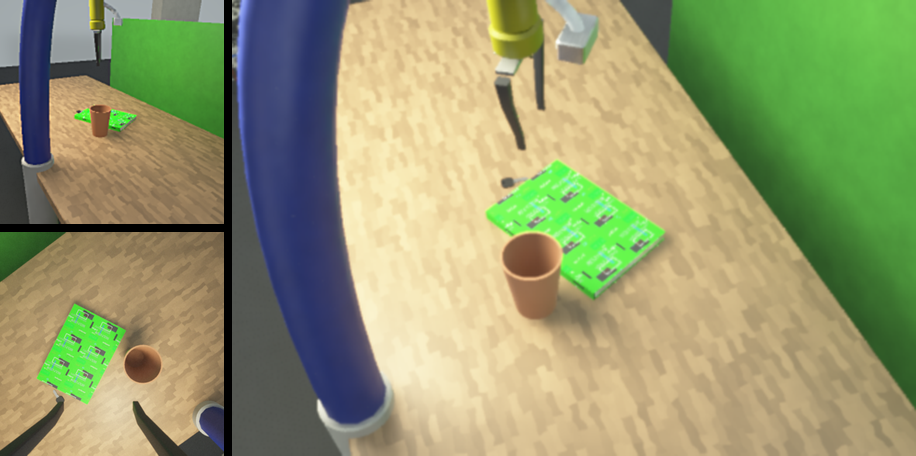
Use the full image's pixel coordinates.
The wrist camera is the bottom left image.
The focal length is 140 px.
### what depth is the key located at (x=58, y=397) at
Depth: 37.9 centimetres.

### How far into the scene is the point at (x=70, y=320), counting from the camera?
Around 36.1 centimetres.

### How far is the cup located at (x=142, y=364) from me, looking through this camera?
It's about 37.0 centimetres away.

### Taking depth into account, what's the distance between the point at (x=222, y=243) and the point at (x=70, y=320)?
The distance is about 45.7 centimetres.

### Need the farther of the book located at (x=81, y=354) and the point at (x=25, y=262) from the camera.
The point at (x=25, y=262) is further away.

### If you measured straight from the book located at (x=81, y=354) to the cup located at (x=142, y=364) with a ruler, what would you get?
I get 16.6 centimetres.

